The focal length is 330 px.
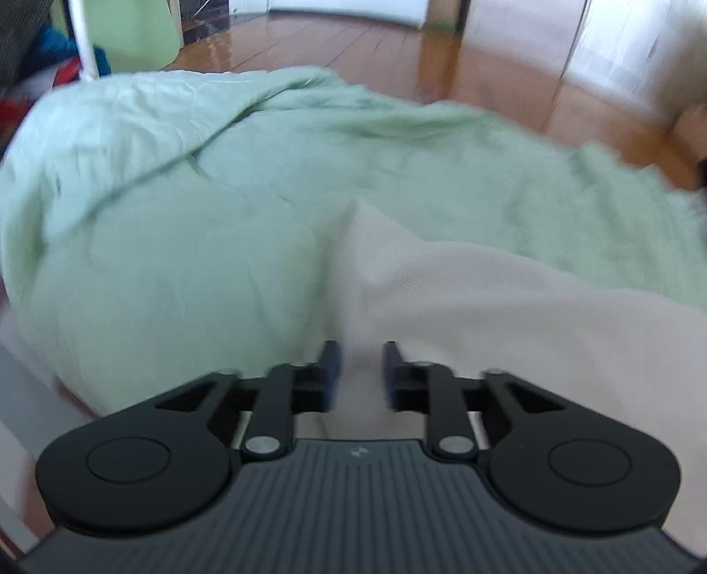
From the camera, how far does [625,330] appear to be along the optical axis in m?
0.180

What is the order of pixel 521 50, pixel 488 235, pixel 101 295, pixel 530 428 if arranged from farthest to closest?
pixel 521 50
pixel 488 235
pixel 101 295
pixel 530 428

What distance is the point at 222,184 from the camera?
0.860 feet

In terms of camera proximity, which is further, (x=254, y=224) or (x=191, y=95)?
(x=191, y=95)

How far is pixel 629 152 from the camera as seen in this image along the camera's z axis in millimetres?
581

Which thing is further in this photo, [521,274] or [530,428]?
[521,274]

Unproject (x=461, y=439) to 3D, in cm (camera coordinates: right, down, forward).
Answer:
(2.2, 3.4, 6.2)

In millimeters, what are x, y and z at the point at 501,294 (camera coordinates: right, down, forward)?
(84, 9, 183)

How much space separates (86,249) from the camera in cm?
18.8

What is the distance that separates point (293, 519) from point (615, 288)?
333 millimetres

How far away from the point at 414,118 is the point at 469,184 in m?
0.115

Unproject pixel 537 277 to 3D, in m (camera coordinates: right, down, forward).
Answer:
(0.117, -0.001, 0.196)

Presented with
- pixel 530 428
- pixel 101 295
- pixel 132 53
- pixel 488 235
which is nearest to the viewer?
pixel 530 428

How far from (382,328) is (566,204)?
0.298 m

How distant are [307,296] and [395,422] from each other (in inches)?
3.55

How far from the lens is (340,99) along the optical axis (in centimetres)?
35.9

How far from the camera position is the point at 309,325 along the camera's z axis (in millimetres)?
184

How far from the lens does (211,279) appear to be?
19.1 cm

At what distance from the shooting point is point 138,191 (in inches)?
9.09

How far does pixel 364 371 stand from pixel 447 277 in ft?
0.243

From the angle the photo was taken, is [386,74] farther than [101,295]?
Yes

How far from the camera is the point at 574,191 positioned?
13.37 inches

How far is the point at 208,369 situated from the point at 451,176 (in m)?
0.275
